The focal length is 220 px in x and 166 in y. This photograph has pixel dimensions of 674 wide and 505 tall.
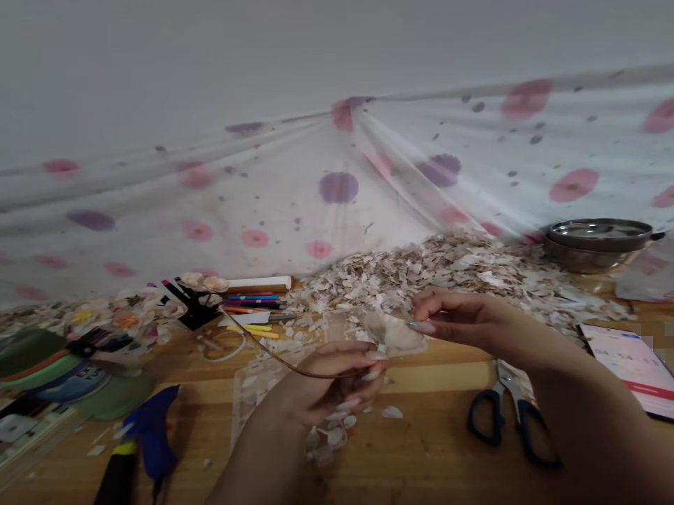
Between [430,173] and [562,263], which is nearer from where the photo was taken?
[430,173]

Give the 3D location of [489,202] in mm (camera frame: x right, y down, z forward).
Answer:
(365, -159, 527)

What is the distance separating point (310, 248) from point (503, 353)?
1.674 feet

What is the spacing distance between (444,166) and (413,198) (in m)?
0.10

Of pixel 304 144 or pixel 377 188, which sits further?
pixel 377 188

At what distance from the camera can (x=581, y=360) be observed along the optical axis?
0.16 m

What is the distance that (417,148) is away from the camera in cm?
44.3

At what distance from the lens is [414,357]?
38.6 centimetres

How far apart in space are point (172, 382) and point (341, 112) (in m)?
0.76

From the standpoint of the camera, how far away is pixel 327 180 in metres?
0.49

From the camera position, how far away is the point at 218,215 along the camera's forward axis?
56.0 centimetres

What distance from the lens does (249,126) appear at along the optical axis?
423mm

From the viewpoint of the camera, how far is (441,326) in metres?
0.19

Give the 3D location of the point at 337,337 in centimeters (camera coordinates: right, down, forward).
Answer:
(0.0, 23.3, 45.0)

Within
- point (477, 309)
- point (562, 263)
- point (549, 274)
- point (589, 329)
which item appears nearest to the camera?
point (477, 309)

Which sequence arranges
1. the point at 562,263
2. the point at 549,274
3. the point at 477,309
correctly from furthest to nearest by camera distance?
the point at 562,263, the point at 549,274, the point at 477,309

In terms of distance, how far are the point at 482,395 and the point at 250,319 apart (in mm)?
479

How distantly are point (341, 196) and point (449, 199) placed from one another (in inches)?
9.63

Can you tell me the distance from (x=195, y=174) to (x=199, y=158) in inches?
1.86

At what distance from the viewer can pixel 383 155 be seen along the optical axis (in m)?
0.45

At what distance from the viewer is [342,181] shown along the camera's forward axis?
498mm

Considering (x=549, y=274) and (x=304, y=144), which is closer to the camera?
(x=304, y=144)

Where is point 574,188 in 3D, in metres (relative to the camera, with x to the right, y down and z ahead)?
(0.547, -0.195, 0.506)
